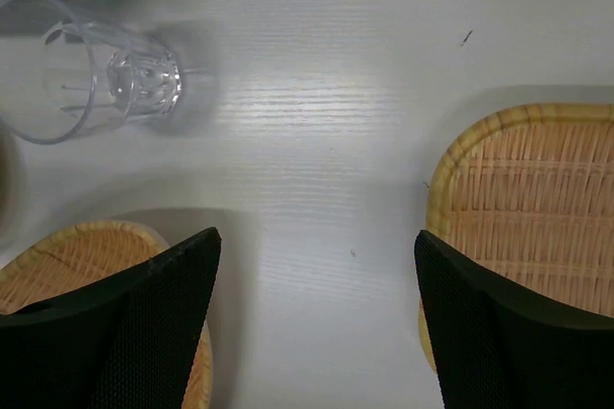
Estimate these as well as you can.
Query: Measuring sideways from the square plate seen at (544, 210), which edge of the frame, left or right, could a ruler reach only in the longest distance?
Result: left
Query: Which half of the photo would you search to find the part of the triangle plate seen at (60, 261), right or left?
Result: left
Query: If this photo were flipped top-to-bottom, on which side would the triangle plate seen at (60, 261) appear, left or right?
Result: left
